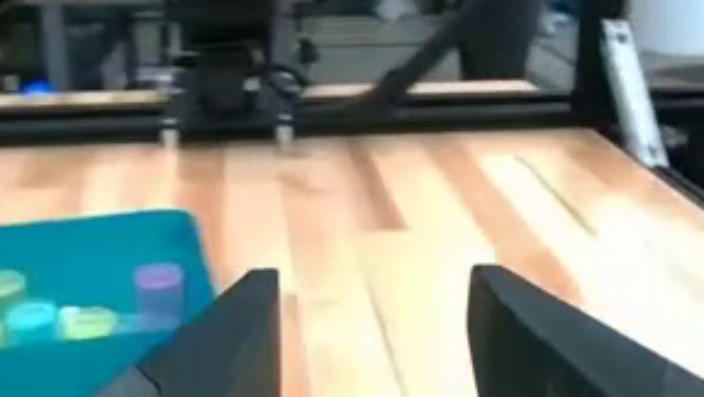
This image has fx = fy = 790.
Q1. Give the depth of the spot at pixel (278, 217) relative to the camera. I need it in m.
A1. 0.590 m

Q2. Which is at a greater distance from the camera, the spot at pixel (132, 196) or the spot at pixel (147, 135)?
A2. the spot at pixel (147, 135)

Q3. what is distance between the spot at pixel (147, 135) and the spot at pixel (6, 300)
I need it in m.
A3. 0.399 m

